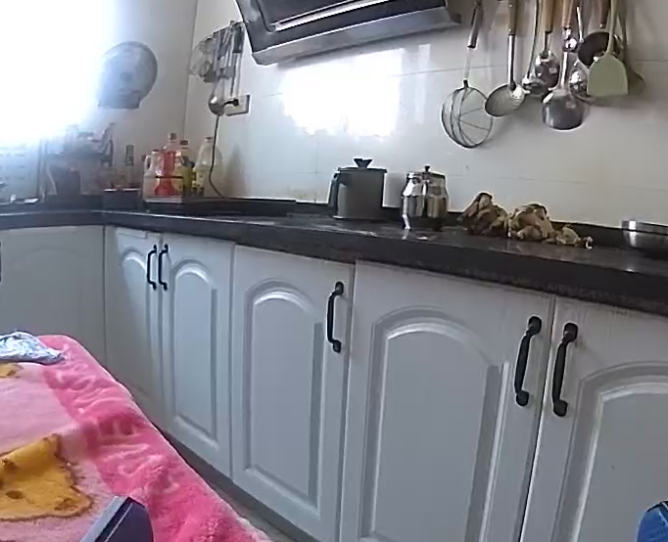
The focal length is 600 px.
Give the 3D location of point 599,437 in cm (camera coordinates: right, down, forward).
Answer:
(35.0, 21.7, 71.7)

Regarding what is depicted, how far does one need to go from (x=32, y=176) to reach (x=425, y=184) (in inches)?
67.41

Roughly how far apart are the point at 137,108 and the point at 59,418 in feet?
7.230

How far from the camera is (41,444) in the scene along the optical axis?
0.497m

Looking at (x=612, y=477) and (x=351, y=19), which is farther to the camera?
(x=351, y=19)

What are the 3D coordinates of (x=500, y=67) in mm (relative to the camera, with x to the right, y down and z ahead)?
(416, -536, 1458)

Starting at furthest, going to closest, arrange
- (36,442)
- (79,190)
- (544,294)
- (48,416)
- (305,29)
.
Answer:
1. (79,190)
2. (305,29)
3. (544,294)
4. (48,416)
5. (36,442)

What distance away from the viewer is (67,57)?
7.505ft

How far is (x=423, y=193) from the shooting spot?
1.338 metres

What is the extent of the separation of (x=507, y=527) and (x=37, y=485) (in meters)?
0.683

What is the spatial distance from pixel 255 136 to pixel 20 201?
0.963 meters

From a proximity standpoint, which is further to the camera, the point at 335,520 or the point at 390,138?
the point at 390,138

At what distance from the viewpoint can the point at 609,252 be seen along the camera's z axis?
40.43 inches

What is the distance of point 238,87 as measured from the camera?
237.6cm

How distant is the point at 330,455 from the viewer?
1.141 metres

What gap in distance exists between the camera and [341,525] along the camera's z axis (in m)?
1.128

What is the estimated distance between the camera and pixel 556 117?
134.3 cm

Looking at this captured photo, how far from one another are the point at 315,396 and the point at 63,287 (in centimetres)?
116.5

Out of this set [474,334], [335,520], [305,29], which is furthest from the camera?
[305,29]

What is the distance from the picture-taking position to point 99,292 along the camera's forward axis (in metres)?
1.984

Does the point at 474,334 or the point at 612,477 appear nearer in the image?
the point at 612,477

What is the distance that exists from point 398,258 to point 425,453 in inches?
12.83

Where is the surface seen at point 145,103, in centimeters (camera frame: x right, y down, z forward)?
(-85.2, -76.4, 254.5)
